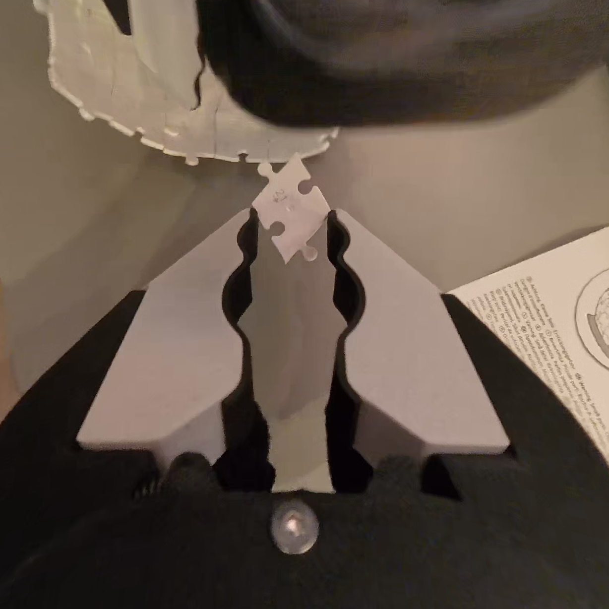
Is the point at (91,145) less than 0.5 m from the camera? (Y/N) -> Y
Work out how far the point at (550,334) is from the grey table located at (436,188). Use a full sentence. -> The straight-line distance between the point at (550,334) and the grey table located at (436,188) is 0.088 m.
Not the pixel distance, the real one: how far is the point at (91,145) from the point at (593,151)? Use a full sentence. -> The vector from the point at (91,145) to the point at (593,151) has a length of 0.256 m.
At what distance from the camera does the grey table located at (436,188) appear? Use a full sentence. -> The distance from the camera to the grey table located at (436,188) is 0.196 m.
Guess how far the point at (592,407) is from the lens. Use a full sentence. -> The point at (592,407) lies at roughly 0.197 m from the camera.
